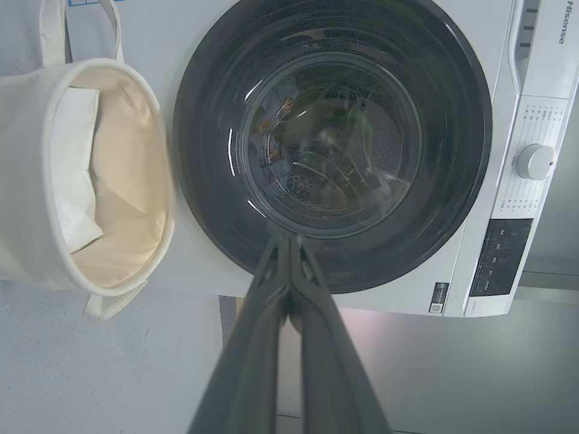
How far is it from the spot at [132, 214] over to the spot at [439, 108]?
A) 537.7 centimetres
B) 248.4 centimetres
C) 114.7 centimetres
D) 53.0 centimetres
D)
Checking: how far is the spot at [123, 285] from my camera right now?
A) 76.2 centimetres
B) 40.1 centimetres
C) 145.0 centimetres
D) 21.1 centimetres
B)
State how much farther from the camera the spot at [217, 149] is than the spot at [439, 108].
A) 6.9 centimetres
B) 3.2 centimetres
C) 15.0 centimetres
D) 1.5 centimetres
A)
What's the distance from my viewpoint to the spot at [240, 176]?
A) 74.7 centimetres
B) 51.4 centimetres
B)
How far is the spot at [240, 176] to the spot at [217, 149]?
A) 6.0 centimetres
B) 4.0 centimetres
A)
